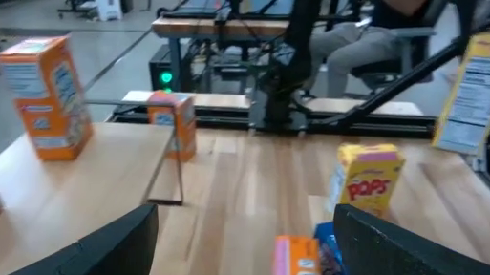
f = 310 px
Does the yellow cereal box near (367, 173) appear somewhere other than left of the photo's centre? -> yes
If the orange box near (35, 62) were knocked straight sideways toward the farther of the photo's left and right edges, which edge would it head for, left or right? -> right
